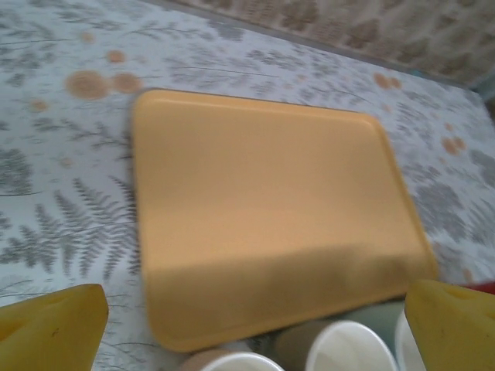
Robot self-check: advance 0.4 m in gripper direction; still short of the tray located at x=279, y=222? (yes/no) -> no
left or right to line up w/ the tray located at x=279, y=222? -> right
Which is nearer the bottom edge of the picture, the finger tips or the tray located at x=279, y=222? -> the finger tips
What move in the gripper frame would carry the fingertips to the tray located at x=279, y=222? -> 0.031 m to the right / 0.118 m down / 0.226 m forward
